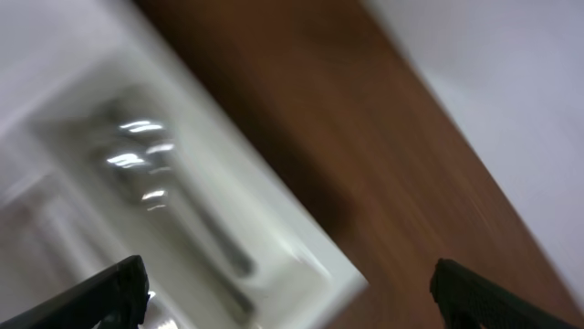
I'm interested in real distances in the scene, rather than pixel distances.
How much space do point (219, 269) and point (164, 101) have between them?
0.497ft

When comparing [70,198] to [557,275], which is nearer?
[70,198]

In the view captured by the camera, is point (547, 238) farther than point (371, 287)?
Yes

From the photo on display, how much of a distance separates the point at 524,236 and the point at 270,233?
256 mm

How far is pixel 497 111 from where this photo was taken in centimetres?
29.4

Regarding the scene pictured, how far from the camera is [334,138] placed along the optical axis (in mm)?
288

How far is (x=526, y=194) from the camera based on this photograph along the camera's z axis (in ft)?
0.97

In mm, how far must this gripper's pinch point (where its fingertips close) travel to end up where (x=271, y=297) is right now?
188

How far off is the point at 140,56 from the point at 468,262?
35.3cm

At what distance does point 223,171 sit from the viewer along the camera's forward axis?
0.26 meters

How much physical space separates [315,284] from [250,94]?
17.9cm

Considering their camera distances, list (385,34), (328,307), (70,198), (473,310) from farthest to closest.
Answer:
(385,34), (70,198), (328,307), (473,310)

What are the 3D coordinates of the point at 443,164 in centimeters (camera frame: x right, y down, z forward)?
(15.4, 0.1, 29.6)

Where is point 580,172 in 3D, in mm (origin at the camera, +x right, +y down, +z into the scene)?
(291, 9, 294)

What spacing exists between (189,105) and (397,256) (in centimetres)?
23.3

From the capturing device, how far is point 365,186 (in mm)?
285

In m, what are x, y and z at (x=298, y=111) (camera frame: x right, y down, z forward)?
(0.009, -0.051, 0.288)

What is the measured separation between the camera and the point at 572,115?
0.28m

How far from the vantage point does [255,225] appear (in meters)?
0.27

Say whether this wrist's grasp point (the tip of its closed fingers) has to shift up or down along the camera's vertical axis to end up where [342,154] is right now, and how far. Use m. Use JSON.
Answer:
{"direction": "up", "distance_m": 0.043}

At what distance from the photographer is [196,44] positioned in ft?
0.94

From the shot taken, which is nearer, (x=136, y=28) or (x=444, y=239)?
(x=136, y=28)

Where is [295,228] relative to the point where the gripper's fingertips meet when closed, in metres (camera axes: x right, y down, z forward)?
(0.005, 0.019, 0.153)

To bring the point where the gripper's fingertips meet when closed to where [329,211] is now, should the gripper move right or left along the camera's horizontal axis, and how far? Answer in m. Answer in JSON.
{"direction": "right", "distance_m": 0.038}

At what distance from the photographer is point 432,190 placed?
0.29 meters

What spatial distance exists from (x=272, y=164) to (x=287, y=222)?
2.19 inches

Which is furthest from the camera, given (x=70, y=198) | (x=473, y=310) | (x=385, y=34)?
(x=385, y=34)
